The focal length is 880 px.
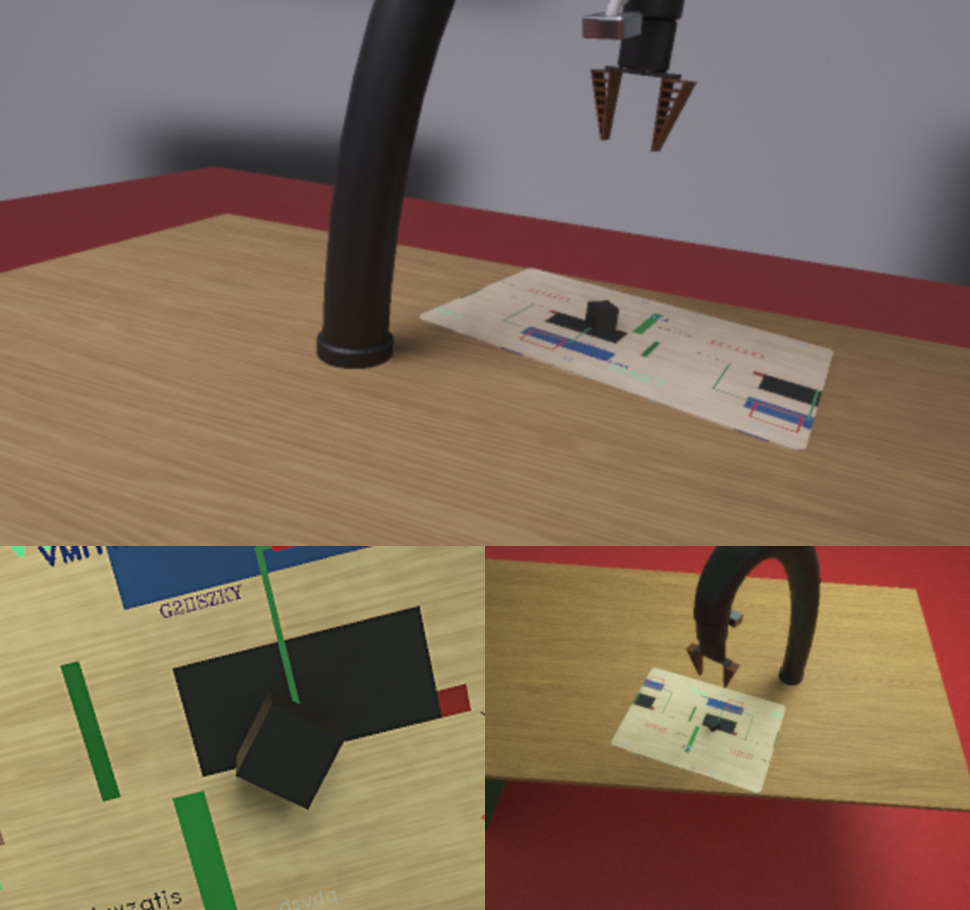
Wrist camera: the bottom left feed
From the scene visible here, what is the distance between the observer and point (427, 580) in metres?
0.373

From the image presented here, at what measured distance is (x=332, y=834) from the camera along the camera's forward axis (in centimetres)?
39.9

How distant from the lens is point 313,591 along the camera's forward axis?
1.229 feet

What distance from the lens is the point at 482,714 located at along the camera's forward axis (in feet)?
1.265

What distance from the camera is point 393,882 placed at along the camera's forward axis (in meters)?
0.404

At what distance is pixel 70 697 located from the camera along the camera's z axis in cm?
38.6
